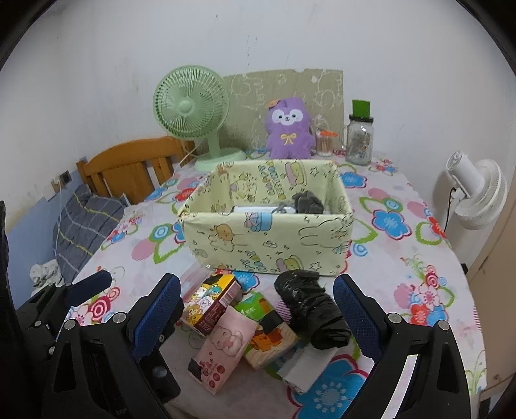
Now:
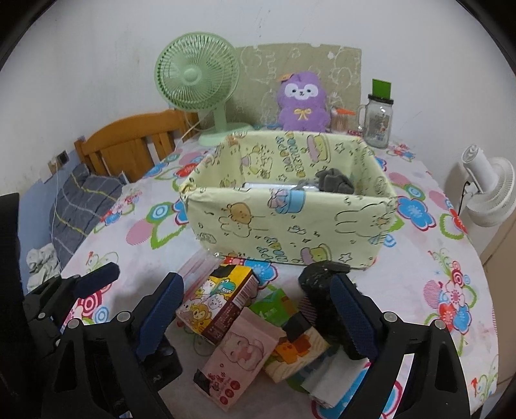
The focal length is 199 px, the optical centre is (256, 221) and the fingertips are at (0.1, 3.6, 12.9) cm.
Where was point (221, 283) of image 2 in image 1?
[211, 288]
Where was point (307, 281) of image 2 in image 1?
[280, 285]
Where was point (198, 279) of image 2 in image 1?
[193, 286]
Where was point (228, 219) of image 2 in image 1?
[215, 237]
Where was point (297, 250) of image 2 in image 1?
[273, 261]
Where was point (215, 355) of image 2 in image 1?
[205, 345]
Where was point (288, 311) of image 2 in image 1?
[264, 310]
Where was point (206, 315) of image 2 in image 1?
[198, 311]
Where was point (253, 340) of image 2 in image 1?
[235, 331]
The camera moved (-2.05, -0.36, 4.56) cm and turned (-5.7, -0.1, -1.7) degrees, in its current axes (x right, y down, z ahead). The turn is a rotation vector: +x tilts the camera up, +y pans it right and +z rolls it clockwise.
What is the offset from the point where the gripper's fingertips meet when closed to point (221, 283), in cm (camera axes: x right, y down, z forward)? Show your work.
In image 1: (211, 288)
Lens distortion: too large to triangulate
Depth by eye: about 16.9 cm
Right of the camera: about -3.1 cm
Down from the camera: about 5.6 cm
From the fingertips = (right, down, depth) - fingertips = (-3.1, 5.6, 16.9) - (0.1, 3.6, 12.9) = (-3.2, 2.0, 4.0) cm
Between the fingers? no
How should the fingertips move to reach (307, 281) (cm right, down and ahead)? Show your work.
In image 1: (280, 285)
Lens distortion: small
With the camera's turn undone = (280, 285) rotated by (5.7, 0.1, 1.7) degrees = (278, 264)
Disparity in x = 278 - 307 = -29 px
Pixels from centre = 278 - 256 = 22 px
Depth = (focal length * move right - pixels from centre * move ahead) / disparity = (199 * (-2.05) - 22 * 4.56) / (-29) = (-407.95 - 100.32) / (-29) = -508.27 / (-29) = 17.5 cm
Right of the camera: about 4.8 cm
Down from the camera: about 5.6 cm
From the fingertips = (right, down, depth) - fingertips = (4.8, 5.6, 17.5) - (0.1, 3.6, 12.9) = (4.7, 2.0, 4.6) cm
Between the fingers? no
